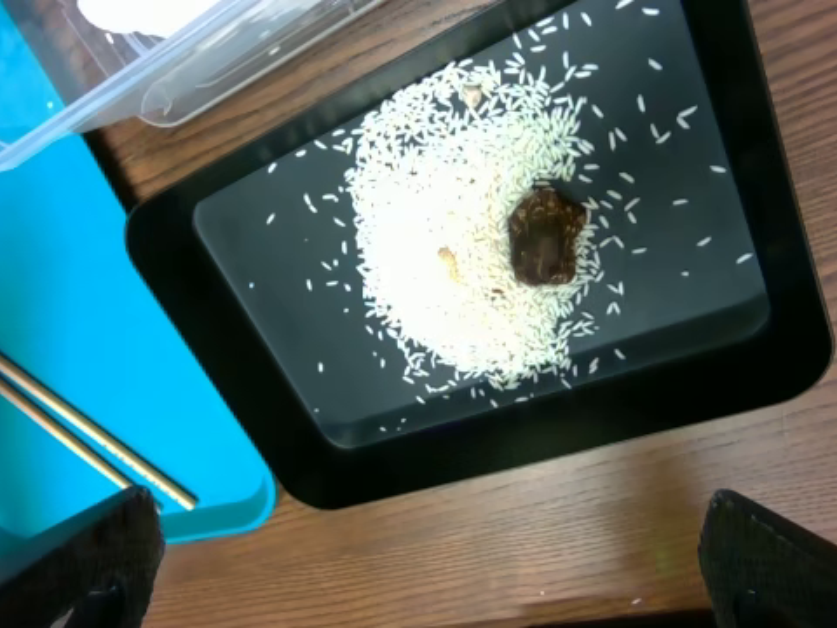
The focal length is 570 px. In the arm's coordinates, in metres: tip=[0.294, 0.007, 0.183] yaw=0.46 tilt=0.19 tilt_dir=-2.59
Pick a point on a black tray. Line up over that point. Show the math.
Black tray: at (721, 337)
Going straight down, the gripper lands at: (505, 217)
Gap right in the picture ≈ 0.105 m
Gap up in the picture ≈ -0.052 m
Picture right, in the arm's axes = (cos(yaw), sin(yaw)) = (cos(0.46), sin(0.46)) = (0.896, 0.444)
Picture up, in the arm's axes = (-sin(yaw), cos(yaw)) = (-0.444, 0.896)
Move = gap right * picture right + gap up * picture up = 0.105 * (0.896, 0.444) + (-0.052) * (-0.444, 0.896) = (0.117, 0.000) m
Goal = tip + move = (0.294, 0.007) + (0.117, 0.000) = (0.411, 0.007) m
Length of the move = sqrt(0.117^2 + 0.000^2) = 0.117 m
Already lined up (within 0.02 m)? 0.117 >= 0.02, so no
